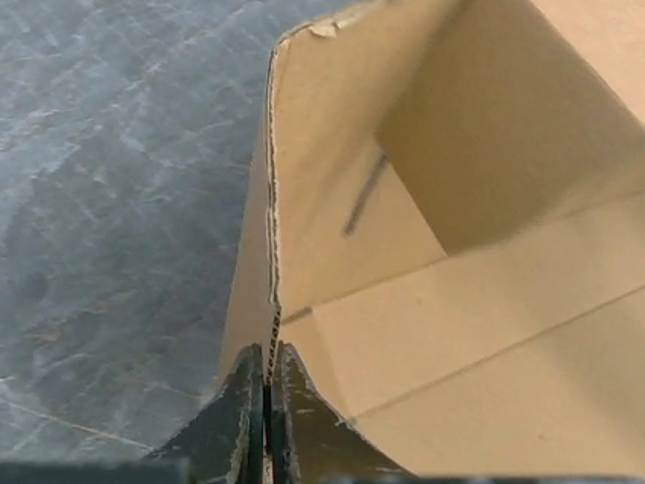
Query: In this picture, how far from the camera is the spot at pixel (215, 89)? No need to be exact.
Result: 33 cm
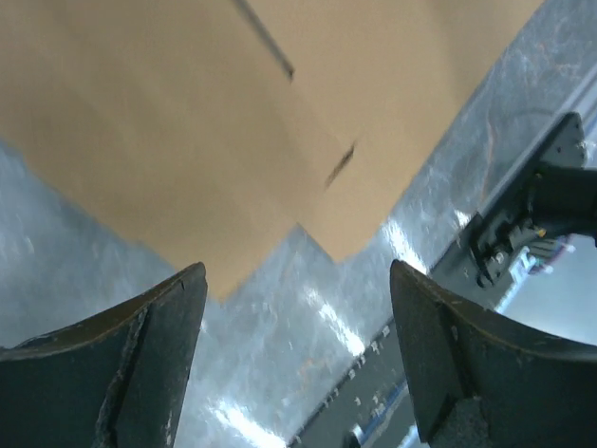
Query: In this picture, how far from the camera is the spot at pixel (325, 421)? No need to be exact.
Result: 28 cm
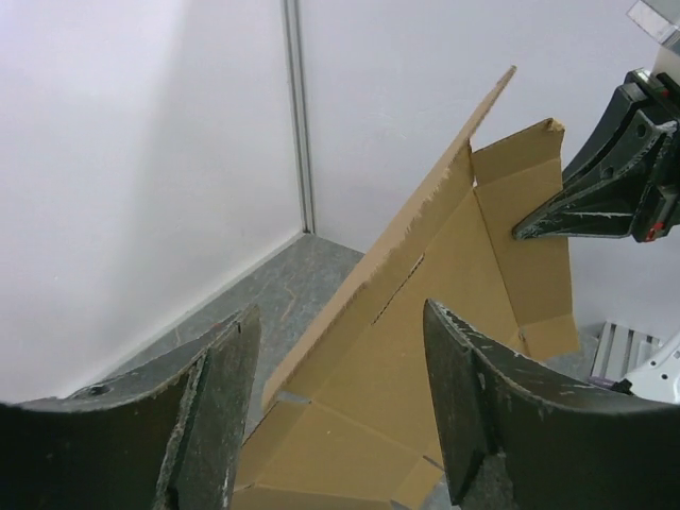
Query: In this picture, how far from the camera is the spot at pixel (461, 451)? No need to be exact.
Result: 10 cm
